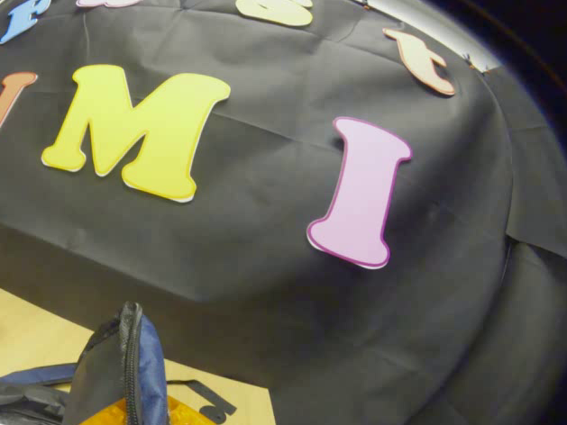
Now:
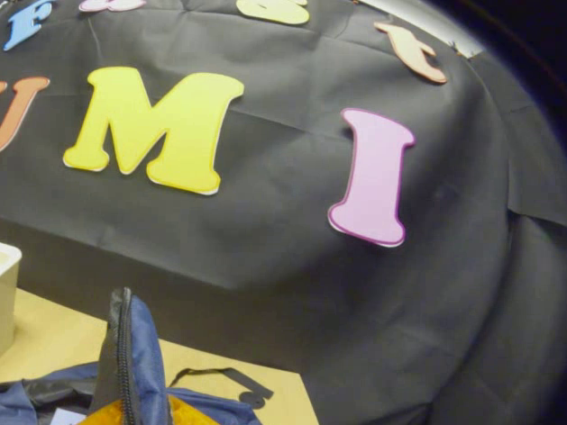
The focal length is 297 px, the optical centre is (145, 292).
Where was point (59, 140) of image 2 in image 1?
[39, 138]
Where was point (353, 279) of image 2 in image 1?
[330, 298]
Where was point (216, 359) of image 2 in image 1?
[182, 371]
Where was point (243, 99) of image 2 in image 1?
[229, 103]
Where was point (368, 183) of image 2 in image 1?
[354, 199]
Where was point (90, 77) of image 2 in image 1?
[75, 75]
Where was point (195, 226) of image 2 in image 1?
[166, 234]
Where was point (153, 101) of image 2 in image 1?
[135, 101]
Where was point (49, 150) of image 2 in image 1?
[29, 148]
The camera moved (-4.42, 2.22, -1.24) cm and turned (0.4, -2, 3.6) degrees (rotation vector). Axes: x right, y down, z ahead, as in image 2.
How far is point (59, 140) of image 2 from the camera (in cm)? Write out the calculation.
Match in image 1: (39, 138)
Lens distortion: too large to triangulate
Depth by eye ≈ 59.0 cm
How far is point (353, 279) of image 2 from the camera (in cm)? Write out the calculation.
Match in image 1: (330, 298)
Lens distortion: too large to triangulate
Depth by eye ≈ 45.9 cm
